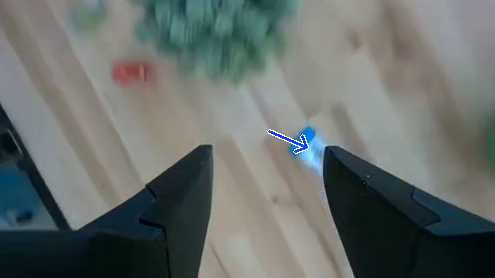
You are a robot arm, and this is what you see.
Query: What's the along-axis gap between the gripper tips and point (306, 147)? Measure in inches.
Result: 9.0 in
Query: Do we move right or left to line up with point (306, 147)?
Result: right
